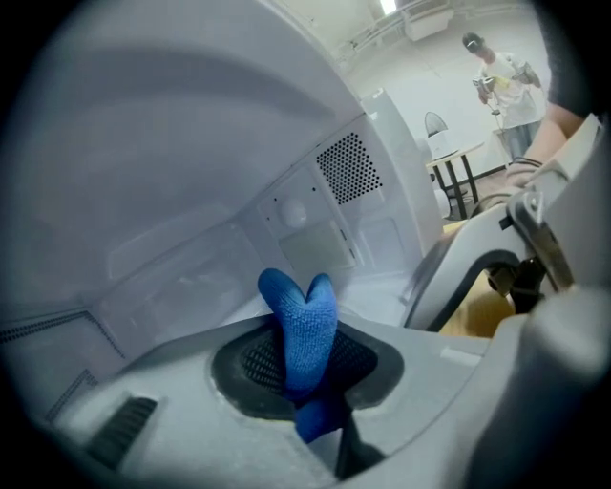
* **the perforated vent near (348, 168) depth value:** 0.126 metres
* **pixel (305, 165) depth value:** 0.148 metres
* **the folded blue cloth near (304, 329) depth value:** 0.066 metres
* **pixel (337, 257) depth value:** 0.183 metres
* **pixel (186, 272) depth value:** 0.196 metres
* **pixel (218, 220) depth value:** 0.225 metres
